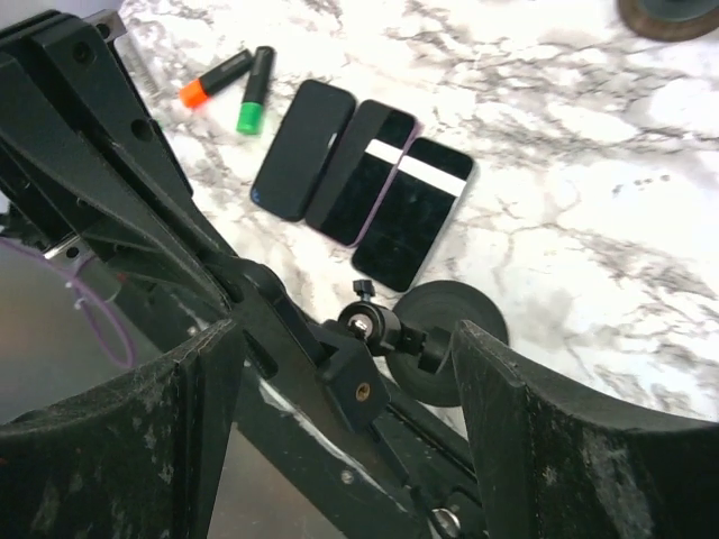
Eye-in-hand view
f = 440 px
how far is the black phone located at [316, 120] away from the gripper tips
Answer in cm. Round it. 37 centimetres
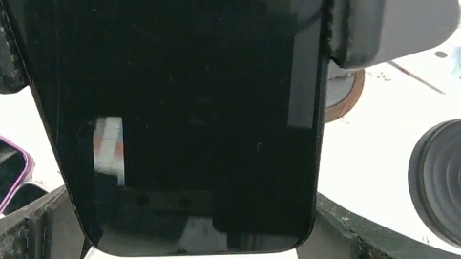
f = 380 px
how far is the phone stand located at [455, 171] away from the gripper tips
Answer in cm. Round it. 27 centimetres
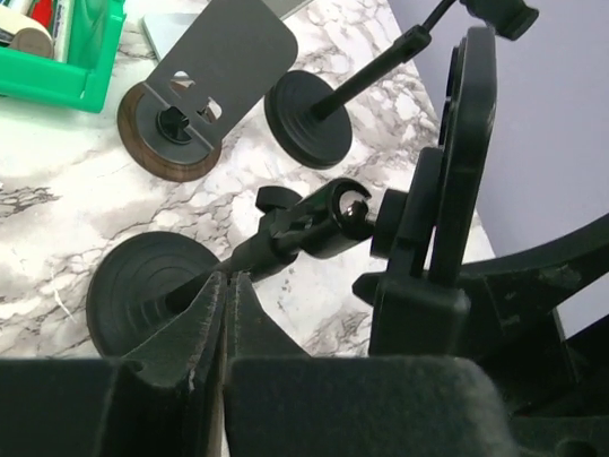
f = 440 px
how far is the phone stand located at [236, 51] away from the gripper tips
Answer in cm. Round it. 21 centimetres
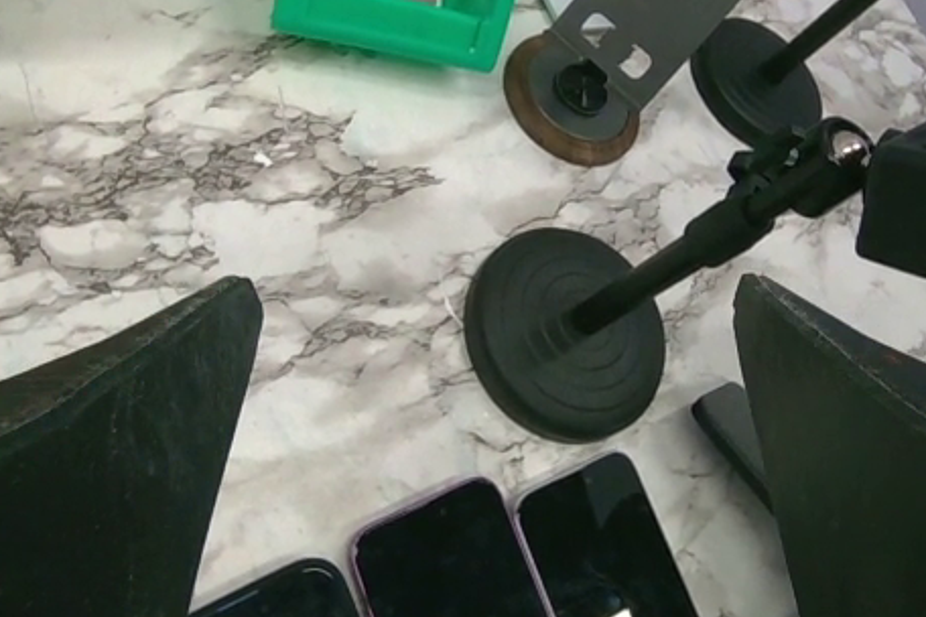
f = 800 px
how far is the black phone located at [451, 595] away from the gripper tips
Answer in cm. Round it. 23 centimetres
